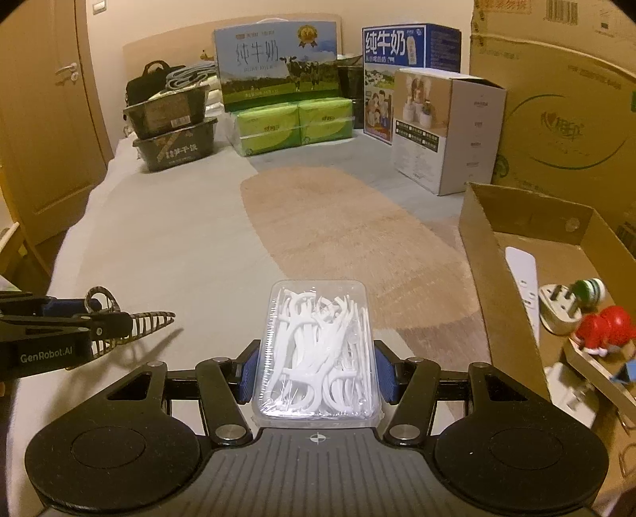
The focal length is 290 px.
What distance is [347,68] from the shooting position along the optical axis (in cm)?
59.8

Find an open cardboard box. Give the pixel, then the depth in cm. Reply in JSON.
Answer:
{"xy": [501, 255], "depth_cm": 20.1}

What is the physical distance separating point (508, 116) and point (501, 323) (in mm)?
365

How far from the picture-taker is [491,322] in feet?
0.701

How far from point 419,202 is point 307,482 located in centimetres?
40.7

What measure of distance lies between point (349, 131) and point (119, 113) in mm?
1470

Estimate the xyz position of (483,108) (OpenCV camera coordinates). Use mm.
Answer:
(244, -245, 336)

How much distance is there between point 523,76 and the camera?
0.938 feet

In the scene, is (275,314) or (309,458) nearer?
(309,458)

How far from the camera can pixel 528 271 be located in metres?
0.246

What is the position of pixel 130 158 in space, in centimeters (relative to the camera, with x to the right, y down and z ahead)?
(-55.6, -34.9, 70.8)

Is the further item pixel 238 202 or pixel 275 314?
pixel 238 202

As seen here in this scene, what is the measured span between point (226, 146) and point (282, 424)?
694 millimetres

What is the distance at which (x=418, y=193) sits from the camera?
418 mm

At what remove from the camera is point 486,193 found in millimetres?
303

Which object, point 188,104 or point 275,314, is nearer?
point 275,314

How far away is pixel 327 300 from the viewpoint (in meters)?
0.144

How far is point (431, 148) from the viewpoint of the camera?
1.260 feet
